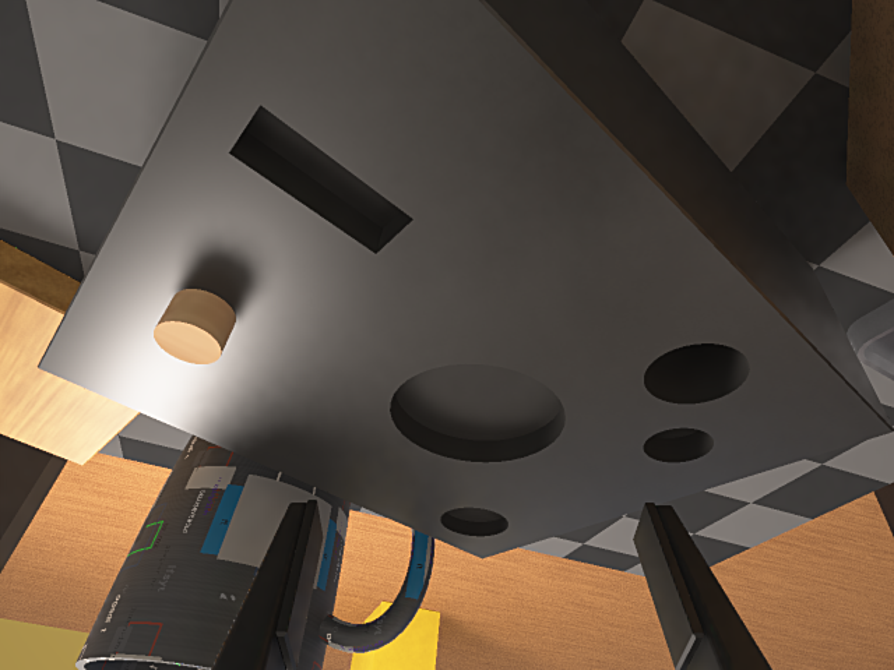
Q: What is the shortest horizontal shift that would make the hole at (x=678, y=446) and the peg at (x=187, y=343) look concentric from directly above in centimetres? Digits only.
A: 12.9
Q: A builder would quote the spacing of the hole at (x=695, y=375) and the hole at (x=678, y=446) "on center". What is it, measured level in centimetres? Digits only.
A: 3.2
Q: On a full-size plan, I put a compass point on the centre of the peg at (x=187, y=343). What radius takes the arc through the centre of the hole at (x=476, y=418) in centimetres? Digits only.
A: 7.5
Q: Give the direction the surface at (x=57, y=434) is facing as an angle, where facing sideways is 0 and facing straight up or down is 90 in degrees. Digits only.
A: 90
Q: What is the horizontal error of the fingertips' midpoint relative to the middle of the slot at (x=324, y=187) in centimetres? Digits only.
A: 7.1
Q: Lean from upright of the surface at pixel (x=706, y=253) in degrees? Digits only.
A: 90
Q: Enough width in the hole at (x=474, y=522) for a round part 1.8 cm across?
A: Yes.
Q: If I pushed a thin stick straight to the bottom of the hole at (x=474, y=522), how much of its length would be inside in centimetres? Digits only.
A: 0.6
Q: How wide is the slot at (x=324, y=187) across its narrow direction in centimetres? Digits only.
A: 1.2
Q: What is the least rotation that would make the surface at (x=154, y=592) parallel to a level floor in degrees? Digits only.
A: 89
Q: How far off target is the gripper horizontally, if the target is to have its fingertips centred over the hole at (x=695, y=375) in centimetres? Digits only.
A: 5.1
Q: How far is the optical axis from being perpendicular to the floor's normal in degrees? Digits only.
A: 41
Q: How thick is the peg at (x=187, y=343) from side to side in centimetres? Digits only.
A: 1.5
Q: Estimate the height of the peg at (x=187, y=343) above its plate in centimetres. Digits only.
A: 1.0
